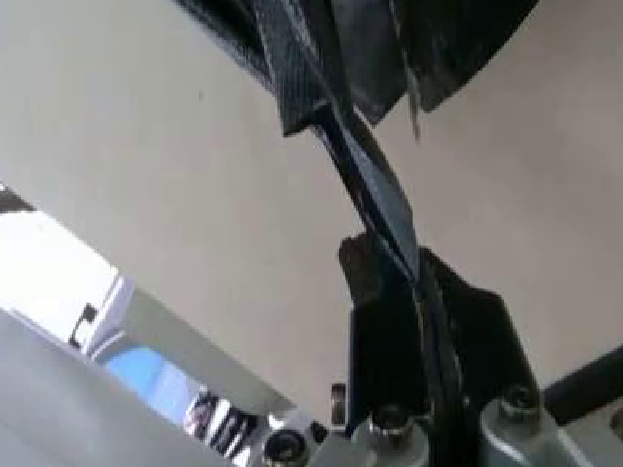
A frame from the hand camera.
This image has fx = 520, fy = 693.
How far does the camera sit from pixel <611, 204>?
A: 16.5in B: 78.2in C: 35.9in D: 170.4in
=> A
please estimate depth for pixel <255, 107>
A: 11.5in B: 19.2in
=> B
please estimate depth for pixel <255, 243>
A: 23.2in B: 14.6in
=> A
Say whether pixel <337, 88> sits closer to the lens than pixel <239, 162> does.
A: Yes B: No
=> A
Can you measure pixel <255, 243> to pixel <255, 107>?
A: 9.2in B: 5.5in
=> B
